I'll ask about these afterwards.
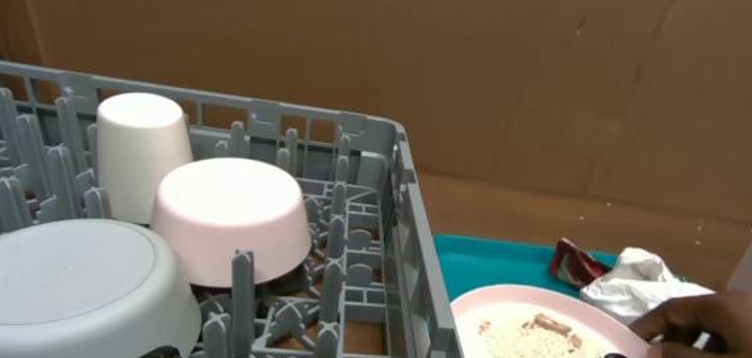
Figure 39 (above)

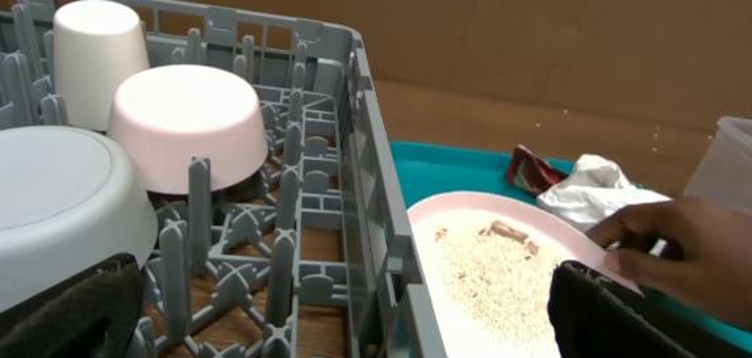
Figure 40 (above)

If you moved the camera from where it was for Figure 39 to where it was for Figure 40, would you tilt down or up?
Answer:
Down
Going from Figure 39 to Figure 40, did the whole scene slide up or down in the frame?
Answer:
Up
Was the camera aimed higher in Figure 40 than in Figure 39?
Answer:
No
